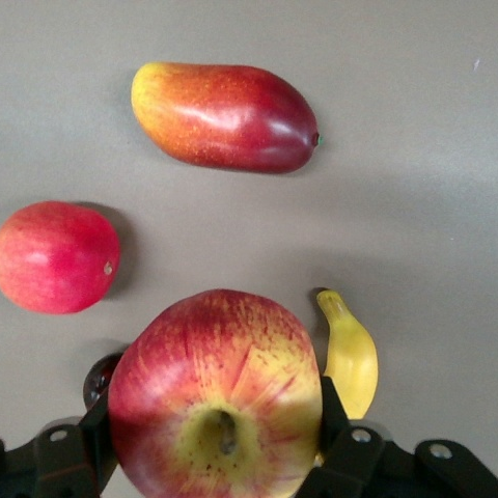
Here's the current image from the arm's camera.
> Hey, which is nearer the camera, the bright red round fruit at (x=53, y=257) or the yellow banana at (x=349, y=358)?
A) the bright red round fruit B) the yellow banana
A) the bright red round fruit
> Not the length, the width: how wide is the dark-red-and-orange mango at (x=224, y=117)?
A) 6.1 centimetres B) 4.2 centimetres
A) 6.1 centimetres
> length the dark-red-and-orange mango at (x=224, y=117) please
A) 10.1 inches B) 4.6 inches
B) 4.6 inches
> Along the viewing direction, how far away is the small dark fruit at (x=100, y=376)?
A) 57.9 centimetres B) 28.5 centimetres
B) 28.5 centimetres
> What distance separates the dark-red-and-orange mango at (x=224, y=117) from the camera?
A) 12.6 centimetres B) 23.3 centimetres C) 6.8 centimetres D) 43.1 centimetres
B) 23.3 centimetres
